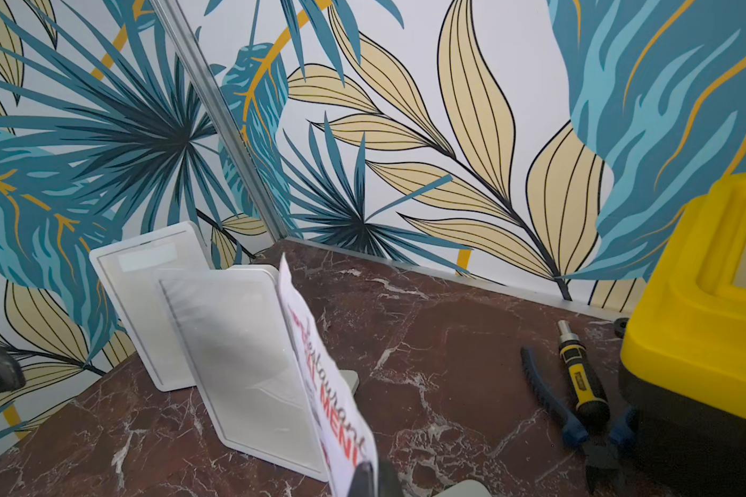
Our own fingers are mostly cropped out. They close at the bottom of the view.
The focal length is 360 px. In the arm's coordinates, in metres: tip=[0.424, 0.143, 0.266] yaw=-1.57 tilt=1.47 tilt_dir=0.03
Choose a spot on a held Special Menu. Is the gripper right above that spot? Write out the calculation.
Held Special Menu: pixel (329, 403)
Going straight down, the gripper lands at: (374, 480)
Offset right in the image ≈ -0.011 m
Offset up in the image ≈ 0.018 m
Image right, in the arm's axes = (cos(yaw), sin(yaw)) = (cos(-1.57), sin(-1.57)) = (0.001, -1.000)
Image up, in the arm's axes = (-sin(yaw), cos(yaw)) = (1.000, 0.001)
Move = offset right × image right + offset up × image up = -0.011 × (0.001, -1.000) + 0.018 × (1.000, 0.001) = (0.018, 0.011) m
Target = tip + move = (0.424, 0.143) + (0.018, 0.011) = (0.442, 0.154) m
Distance to move = √(0.018² + 0.011²) = 0.021 m
Lined up (within 0.02 m)? 0.021 ≥ 0.02, so no
